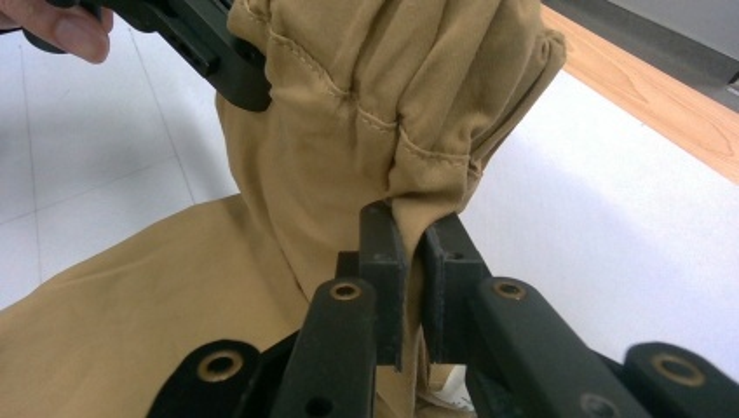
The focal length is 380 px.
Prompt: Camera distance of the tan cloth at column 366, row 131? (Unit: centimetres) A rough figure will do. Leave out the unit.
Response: 9

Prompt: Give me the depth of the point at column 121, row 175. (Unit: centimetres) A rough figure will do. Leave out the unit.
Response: 26

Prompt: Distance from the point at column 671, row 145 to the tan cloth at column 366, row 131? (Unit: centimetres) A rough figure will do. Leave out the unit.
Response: 27

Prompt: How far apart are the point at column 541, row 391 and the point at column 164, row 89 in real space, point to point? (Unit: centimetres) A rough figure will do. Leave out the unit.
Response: 35

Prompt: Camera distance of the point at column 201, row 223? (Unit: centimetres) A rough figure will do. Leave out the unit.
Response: 23

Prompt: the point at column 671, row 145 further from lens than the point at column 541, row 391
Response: yes

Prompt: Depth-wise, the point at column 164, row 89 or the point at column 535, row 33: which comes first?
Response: point at column 535, row 33

